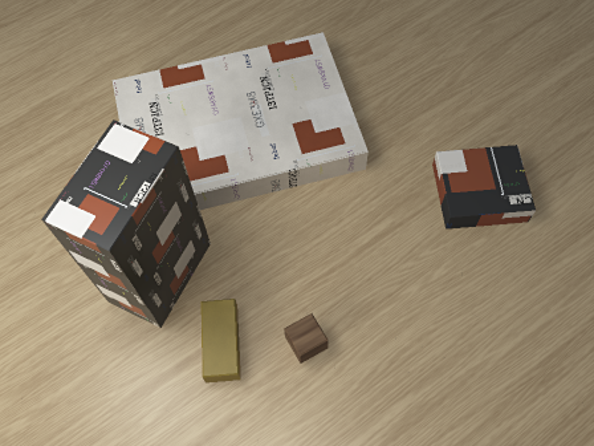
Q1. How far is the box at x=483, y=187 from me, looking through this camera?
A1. 649 millimeters or so.

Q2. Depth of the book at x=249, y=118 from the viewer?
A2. I'd estimate 682 millimeters.

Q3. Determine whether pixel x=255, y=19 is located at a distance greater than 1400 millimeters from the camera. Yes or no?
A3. No

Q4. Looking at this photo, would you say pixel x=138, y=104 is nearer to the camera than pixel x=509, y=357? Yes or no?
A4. No

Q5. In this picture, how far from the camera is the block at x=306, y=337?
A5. Approximately 585 millimeters.

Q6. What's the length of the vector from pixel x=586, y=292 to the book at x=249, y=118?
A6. It comes to 366 millimeters.

